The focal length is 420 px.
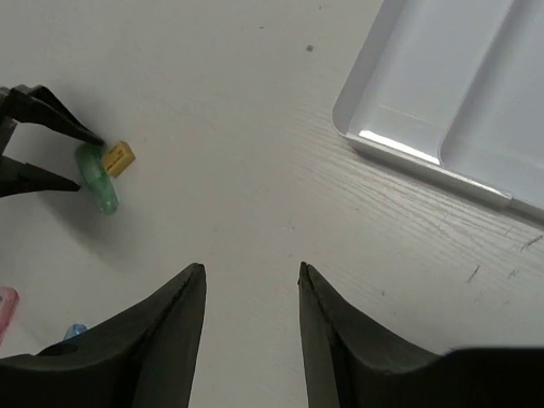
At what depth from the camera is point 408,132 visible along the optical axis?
327mm

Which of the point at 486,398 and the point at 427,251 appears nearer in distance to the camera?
the point at 486,398

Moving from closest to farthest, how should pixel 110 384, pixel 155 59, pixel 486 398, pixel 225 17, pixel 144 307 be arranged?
pixel 486 398 → pixel 110 384 → pixel 144 307 → pixel 225 17 → pixel 155 59

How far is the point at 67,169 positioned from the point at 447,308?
0.416 m

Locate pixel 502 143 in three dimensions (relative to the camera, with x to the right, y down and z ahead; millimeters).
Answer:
(163, -42, 299)

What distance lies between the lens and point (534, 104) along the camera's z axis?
0.294 meters

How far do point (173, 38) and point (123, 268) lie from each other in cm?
24.1

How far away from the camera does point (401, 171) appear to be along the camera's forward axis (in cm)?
32.7

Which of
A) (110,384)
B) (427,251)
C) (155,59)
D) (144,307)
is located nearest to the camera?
(110,384)

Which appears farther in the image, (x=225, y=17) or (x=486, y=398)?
(x=225, y=17)

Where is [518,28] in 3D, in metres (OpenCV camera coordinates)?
(0.175, -0.125, 0.305)

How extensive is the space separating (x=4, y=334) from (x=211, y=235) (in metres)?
0.307

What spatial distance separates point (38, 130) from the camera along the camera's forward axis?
0.506 meters

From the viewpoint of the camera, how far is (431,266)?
1.013 ft

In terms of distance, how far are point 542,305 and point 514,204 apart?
0.230ft

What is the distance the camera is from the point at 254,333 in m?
0.358

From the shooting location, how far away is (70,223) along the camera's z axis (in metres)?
0.465

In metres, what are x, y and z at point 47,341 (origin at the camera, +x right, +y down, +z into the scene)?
(-0.250, 0.154, 0.457)

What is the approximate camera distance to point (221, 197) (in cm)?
39.0

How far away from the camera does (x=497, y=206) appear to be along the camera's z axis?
0.975 ft

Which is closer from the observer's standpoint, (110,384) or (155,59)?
(110,384)

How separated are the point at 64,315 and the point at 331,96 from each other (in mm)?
362

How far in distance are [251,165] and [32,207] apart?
290 millimetres
